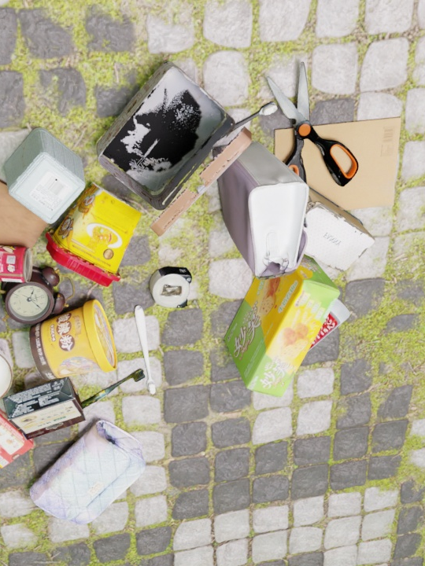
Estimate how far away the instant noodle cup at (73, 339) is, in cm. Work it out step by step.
Opposite edges: (30, 347), (113, 333)
Real size ≈ 13.5 cm
Apparent size = √((113 − 30)² + (347 − 333)²) = 84 px
Focal length ≈ 720 px
Depth = focal length × real size ÷ apparent size = 720 × 13.5 ÷ 84 = 115.7 cm
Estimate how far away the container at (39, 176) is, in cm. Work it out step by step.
Opposite edges: (13, 151), (74, 200)
Real size ≈ 11.1 cm
Apparent size = √((74 − 13)² + (200 − 151)²) = 78 px
Depth = focal length × real size ÷ apparent size = 720 × 11.1 ÷ 78 = 102.5 cm
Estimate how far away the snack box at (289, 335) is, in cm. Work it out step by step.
Opposite edges: (311, 259), (244, 384)
Real size ≈ 23.3 cm
Apparent size = √((311 − 244)² + (384 − 259)²) = 142 px
Depth = focal length × real size ÷ apparent size = 720 × 23.3 ÷ 142 = 118.1 cm
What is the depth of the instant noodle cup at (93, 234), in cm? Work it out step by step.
Opposite edges: (117, 197), (73, 271)
Real size ≈ 12.8 cm
Apparent size = √((117 − 73)² + (271 − 197)²) = 86 px
Depth = focal length × real size ÷ apparent size = 720 × 12.8 ÷ 86 = 107.2 cm
